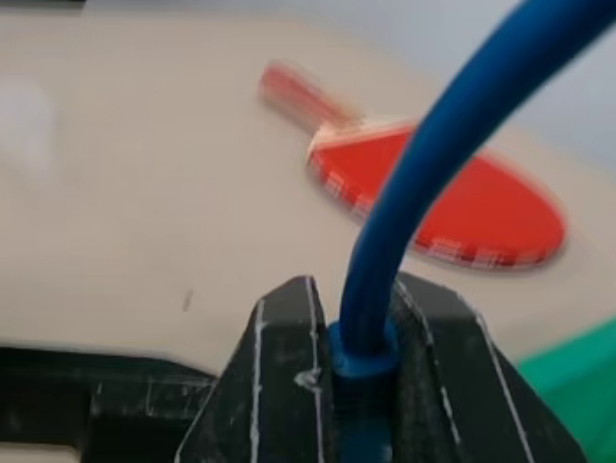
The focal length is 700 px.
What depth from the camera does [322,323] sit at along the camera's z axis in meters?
0.080

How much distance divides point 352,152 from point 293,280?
1.182 feet

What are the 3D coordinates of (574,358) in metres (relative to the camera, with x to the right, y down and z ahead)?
(0.073, 0.035, 0.192)

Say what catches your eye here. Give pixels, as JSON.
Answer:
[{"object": "blue cable", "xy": [432, 183]}]

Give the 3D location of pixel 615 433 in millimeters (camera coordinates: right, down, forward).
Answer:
(102, 68, 234)

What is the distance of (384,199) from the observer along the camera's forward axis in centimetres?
6.8

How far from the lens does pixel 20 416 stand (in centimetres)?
11.6

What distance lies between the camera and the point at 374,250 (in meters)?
0.071

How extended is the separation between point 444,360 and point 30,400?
75mm

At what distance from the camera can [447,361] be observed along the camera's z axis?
0.072 m

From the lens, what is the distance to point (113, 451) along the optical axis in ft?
0.383

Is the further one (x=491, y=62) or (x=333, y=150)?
(x=333, y=150)

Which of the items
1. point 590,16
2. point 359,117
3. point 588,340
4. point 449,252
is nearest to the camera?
point 590,16

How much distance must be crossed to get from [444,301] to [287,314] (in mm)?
19

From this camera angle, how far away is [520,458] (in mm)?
63

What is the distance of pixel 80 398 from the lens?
116mm
